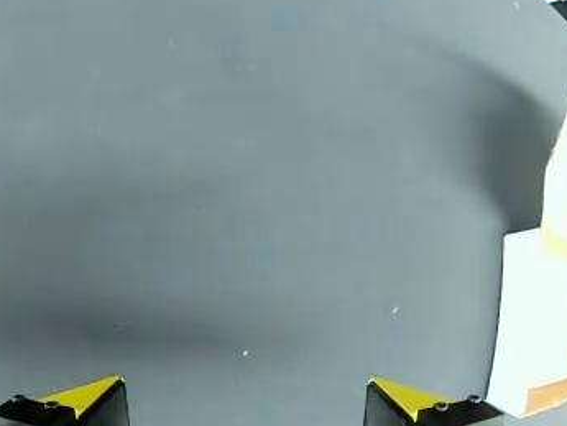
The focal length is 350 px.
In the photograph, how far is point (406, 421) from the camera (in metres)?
0.073

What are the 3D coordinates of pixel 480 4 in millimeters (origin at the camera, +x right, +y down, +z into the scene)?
(233, -250, 303)

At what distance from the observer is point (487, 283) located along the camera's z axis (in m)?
0.237

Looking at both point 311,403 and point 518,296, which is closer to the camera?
point 311,403

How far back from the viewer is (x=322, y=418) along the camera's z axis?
18.7 cm

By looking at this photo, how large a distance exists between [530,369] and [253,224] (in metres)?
0.231

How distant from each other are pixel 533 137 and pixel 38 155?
419mm

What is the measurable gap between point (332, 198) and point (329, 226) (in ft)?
0.056

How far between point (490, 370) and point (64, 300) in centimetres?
31.5

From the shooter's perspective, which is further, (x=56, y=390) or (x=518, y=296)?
(x=518, y=296)

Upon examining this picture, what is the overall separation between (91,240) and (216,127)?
0.311ft

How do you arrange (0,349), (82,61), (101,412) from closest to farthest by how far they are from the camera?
(101,412) < (0,349) < (82,61)

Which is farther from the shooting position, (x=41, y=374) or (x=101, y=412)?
(x=41, y=374)

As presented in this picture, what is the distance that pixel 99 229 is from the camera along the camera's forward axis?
16.8cm

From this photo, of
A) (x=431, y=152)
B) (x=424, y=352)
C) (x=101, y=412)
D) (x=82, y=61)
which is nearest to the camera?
(x=101, y=412)

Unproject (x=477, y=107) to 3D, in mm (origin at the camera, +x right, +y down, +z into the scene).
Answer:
(170, -97, 262)

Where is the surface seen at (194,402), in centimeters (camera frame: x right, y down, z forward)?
(-4.8, 10.5, 16.9)

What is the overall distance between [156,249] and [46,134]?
98 mm

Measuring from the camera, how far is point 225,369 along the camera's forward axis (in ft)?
0.578

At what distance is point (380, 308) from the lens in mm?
207

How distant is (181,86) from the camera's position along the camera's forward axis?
19.3cm

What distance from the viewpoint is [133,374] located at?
16.2 cm

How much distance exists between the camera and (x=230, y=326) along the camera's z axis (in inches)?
7.11
